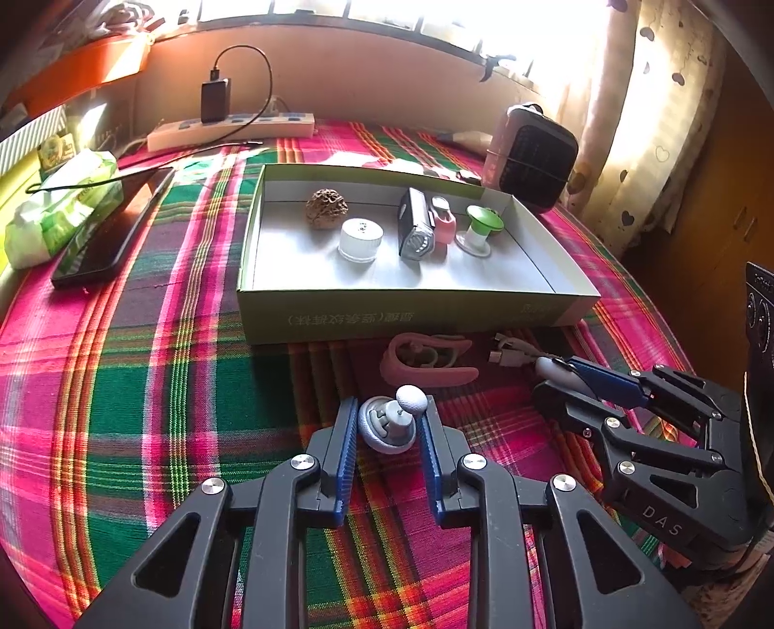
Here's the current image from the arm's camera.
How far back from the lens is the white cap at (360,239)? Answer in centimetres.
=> ~17.8 centimeters
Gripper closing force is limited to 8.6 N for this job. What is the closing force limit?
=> The closing force limit is 8.6 N.
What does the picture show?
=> Two black grippers reach over a colourful plaid cloth, with a shallow box of small objects, a phone and a power strip beyond them.
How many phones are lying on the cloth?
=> There is one phone lying on the cloth.
